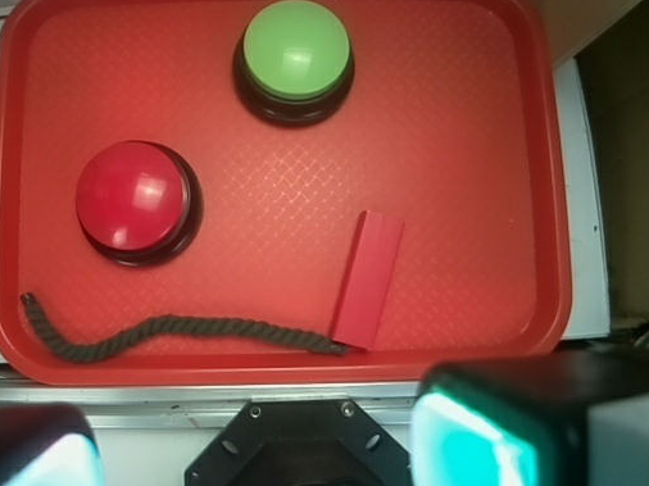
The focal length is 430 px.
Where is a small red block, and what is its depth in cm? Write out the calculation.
Position in the image: (368, 278)
Endpoints: (350, 345), (384, 214)
Span in the image = sqrt((384 - 350)^2 + (345 - 214)^2) = 135 px
Real span ≈ 9.3 cm
Distance from the camera = focal length * real span / span in the image = 430 * 9.3 / 135 = 29.6 cm
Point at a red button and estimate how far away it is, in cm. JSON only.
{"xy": [134, 198], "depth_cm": 26.8}
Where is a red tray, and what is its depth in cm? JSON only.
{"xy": [463, 131], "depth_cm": 31.1}
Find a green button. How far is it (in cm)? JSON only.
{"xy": [295, 50], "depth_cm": 27.9}
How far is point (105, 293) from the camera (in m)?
0.297
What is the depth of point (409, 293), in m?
0.300
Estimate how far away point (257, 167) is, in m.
0.306
